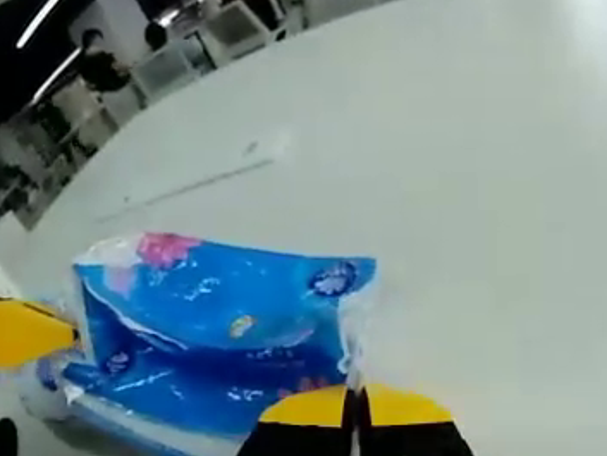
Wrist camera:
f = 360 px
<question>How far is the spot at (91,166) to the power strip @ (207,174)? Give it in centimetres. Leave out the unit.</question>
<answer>63.0</answer>
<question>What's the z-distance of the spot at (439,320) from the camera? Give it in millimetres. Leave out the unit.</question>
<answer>135</answer>
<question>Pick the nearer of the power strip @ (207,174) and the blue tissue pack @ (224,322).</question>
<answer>blue tissue pack</answer>
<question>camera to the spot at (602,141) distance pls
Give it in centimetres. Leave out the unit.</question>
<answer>15.1</answer>
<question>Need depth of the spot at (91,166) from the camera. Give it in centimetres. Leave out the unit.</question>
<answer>79.5</answer>
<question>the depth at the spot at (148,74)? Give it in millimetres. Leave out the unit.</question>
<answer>2623</answer>
